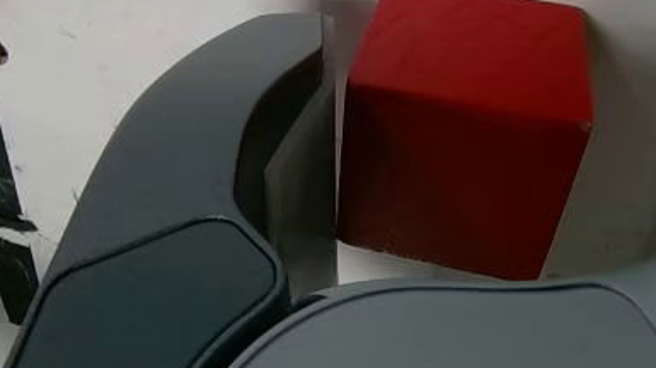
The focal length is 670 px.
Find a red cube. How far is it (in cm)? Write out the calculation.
Position in the image: (469, 91)
Edges: (344, 110), (583, 150)
Apparent size = sqrt((583 - 344)^2 + (150 - 110)^2) = 242 px
Actual size ≈ 3.8 cm
Distance = focal length * actual size / apparent size = 670 * 3.8 / 242 = 10.5 cm
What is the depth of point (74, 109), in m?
0.19
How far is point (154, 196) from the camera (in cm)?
7.9
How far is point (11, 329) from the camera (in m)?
0.27
